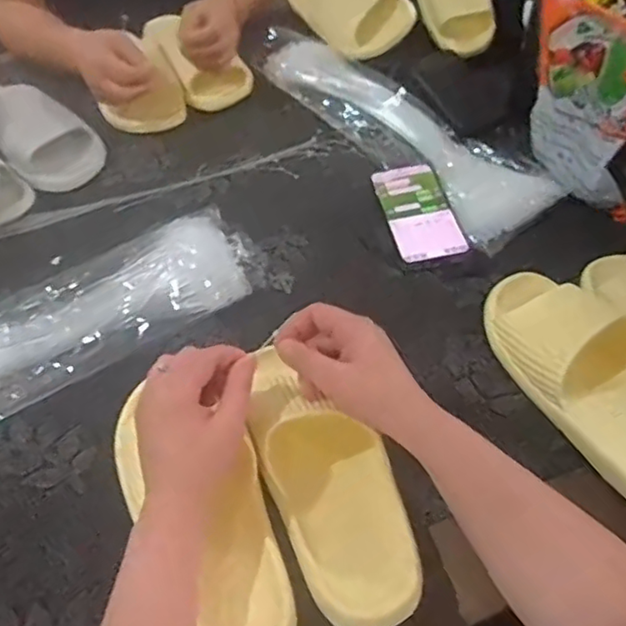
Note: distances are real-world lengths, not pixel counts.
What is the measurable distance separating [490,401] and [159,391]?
290 millimetres

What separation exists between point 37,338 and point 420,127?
50.6cm

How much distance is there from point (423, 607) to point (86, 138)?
2.162 feet

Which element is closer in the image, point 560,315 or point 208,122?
point 560,315

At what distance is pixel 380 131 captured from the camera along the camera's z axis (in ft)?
2.672

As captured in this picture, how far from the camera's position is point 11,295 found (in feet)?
2.184

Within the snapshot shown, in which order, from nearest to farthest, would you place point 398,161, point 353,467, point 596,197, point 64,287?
point 353,467 → point 64,287 → point 596,197 → point 398,161

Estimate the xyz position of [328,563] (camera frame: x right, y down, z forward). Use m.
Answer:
(0.011, 0.179, 0.449)

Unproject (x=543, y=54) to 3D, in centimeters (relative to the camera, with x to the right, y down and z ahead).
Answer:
(24.9, -27.8, 70.3)

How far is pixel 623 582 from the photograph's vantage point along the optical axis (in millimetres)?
401

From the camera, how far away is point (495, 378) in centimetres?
57.4

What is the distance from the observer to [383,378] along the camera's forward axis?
1.491 ft

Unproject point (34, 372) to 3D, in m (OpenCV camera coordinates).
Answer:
(-0.253, 0.054, 0.580)

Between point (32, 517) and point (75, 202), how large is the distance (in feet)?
1.316

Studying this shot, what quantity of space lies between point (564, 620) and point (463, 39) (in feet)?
2.569

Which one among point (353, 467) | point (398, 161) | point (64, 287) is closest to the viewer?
point (353, 467)

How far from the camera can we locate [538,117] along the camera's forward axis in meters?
0.736

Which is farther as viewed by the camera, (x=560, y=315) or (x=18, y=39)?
(x=18, y=39)

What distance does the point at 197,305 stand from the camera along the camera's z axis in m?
0.608

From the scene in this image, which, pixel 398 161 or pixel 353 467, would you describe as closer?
pixel 353 467

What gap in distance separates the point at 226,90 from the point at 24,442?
0.543m

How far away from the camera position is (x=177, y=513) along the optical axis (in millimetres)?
426

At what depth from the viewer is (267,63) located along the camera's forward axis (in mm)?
894
